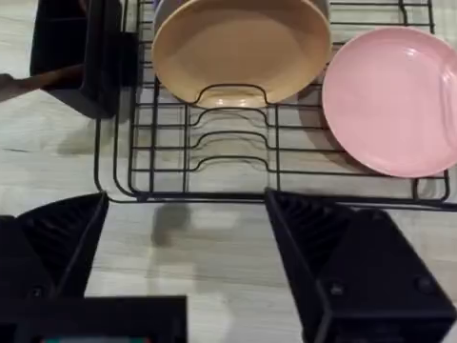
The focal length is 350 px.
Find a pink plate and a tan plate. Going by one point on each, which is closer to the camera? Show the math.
Pink plate: at (401, 95), depth: about 41.4 cm
Tan plate: at (239, 43), depth: about 35.6 cm
Compare the depths: 35.6 < 41.4
Answer: tan plate
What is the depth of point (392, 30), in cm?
40.5
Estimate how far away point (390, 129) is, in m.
0.408
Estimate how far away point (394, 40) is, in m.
0.413
